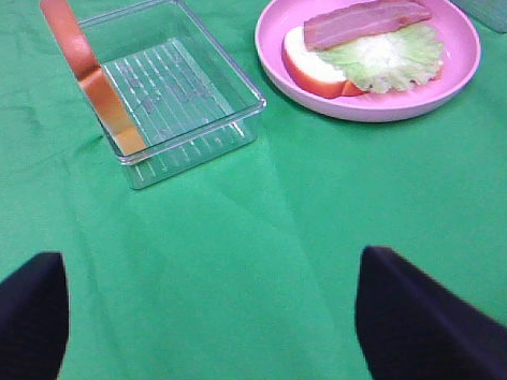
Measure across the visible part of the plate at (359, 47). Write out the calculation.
Actual span ≈ 20.7 cm
Endpoints: (257, 47), (480, 47)
Span in the image = 480 - 257 = 223 px
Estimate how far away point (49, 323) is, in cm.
10.8
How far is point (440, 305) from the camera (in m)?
0.090
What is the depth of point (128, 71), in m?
0.546
